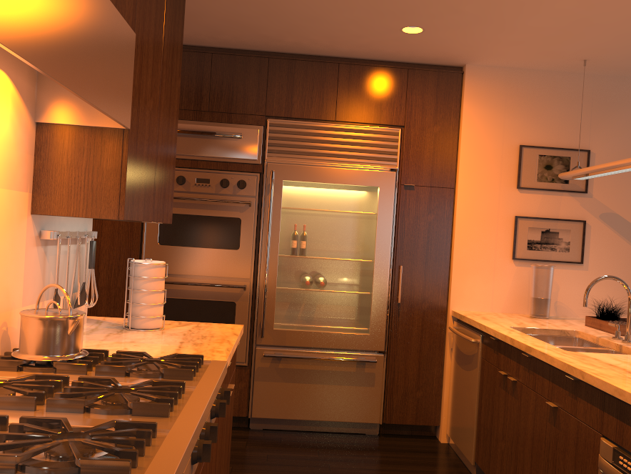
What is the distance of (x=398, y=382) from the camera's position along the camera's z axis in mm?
4342

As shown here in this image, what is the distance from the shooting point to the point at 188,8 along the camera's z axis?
359 centimetres

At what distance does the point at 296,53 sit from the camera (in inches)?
171

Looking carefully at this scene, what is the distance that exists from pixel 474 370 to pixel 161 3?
8.67 feet

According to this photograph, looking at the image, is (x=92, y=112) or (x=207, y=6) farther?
(x=207, y=6)

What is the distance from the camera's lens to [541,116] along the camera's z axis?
171 inches

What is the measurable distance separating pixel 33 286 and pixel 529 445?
2.23 meters

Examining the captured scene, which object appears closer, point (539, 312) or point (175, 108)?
point (175, 108)

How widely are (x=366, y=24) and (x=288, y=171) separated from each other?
1.10m

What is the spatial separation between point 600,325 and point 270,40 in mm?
2676

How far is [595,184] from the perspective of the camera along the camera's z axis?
4356mm

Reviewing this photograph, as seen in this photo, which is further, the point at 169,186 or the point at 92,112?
the point at 169,186

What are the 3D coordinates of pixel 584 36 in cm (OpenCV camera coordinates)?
(153, -114, 360)

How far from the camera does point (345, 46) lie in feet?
13.4

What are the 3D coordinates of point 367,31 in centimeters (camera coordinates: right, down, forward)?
(31, -122, 377)

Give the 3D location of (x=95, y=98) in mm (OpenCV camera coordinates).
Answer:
(-601, -378, 1738)

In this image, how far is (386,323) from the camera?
432 cm

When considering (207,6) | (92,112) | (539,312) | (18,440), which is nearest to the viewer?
(18,440)

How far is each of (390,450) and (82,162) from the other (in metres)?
2.86

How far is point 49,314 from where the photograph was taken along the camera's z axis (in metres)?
1.91

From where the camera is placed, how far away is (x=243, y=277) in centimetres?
428

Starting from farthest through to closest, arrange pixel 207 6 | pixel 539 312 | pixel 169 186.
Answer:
pixel 539 312, pixel 207 6, pixel 169 186

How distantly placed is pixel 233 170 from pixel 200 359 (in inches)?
94.9
